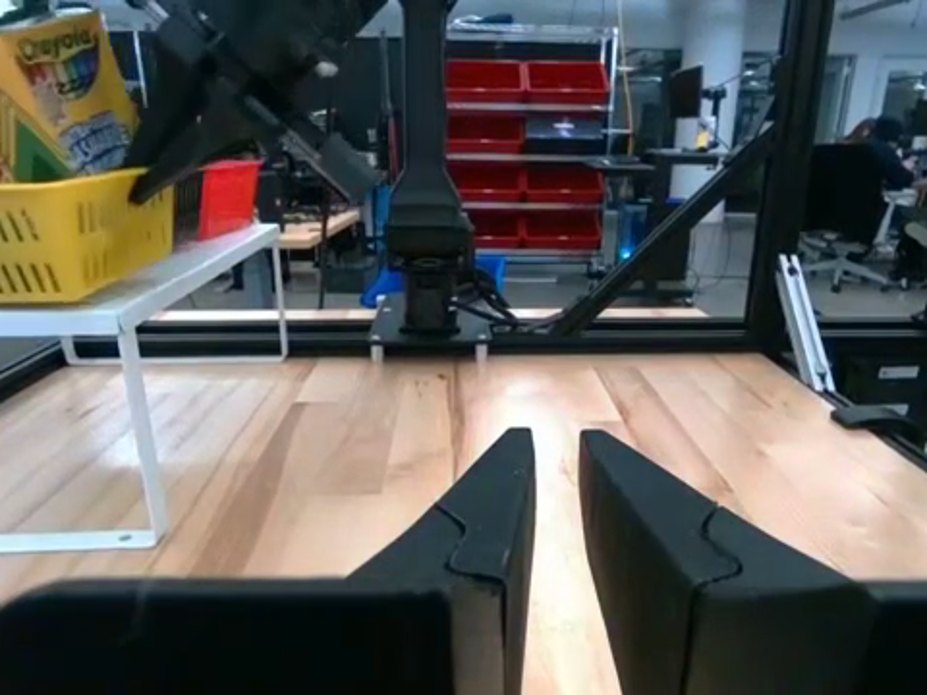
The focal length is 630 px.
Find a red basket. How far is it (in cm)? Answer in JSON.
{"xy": [562, 83], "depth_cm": 355.8}
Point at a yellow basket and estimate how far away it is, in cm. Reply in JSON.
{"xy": [14, 242], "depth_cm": 29.3}
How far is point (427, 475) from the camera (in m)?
0.429
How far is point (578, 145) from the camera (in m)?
3.652
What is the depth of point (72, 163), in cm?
31.5
